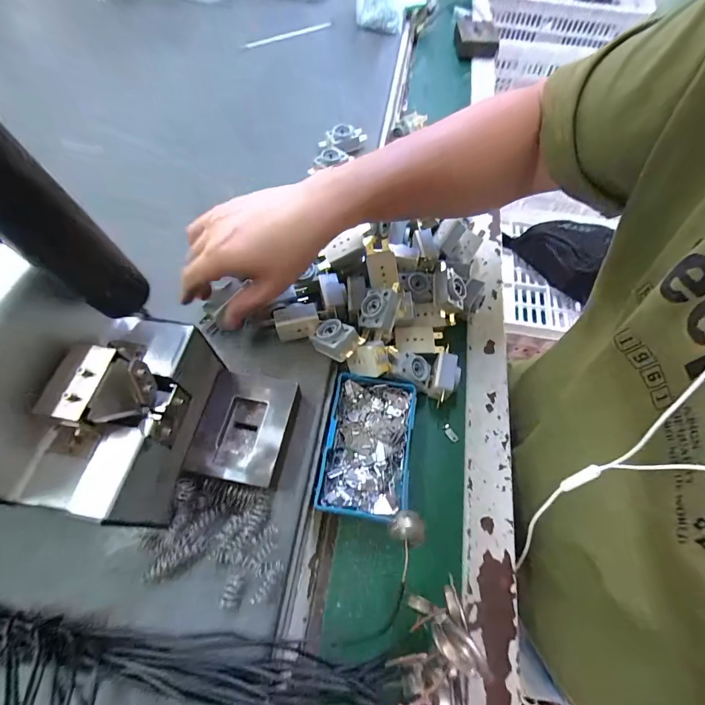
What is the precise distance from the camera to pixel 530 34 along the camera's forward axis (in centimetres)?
116.6

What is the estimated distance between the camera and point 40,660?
20.3 cm

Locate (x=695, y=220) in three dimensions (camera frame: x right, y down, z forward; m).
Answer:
(0.206, -0.080, 0.216)

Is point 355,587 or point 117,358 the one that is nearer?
point 117,358

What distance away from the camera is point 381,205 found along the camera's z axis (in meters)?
0.272

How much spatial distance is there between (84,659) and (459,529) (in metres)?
0.269

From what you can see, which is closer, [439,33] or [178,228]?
[178,228]

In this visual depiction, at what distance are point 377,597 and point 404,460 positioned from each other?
0.102 metres

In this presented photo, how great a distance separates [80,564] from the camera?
0.255m

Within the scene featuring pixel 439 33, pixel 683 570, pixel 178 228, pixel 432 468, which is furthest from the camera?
pixel 439 33

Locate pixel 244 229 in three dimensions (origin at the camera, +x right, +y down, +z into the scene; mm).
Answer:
(-77, -88, 255)

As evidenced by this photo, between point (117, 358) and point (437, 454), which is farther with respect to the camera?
point (437, 454)

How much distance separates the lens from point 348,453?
307 mm

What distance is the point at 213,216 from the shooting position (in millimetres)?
272

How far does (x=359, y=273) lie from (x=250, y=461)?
206 mm

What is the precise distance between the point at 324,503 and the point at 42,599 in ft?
0.647

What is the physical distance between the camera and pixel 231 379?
11.26 inches

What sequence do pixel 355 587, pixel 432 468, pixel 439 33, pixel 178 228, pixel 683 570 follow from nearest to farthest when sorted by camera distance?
pixel 683 570 → pixel 355 587 → pixel 432 468 → pixel 178 228 → pixel 439 33

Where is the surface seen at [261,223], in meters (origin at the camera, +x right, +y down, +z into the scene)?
(-0.065, -0.092, 0.254)

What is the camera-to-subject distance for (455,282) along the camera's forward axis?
34.8cm

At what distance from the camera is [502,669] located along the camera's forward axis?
246mm

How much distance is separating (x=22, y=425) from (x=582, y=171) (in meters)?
0.402

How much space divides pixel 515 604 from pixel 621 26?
5.530 ft
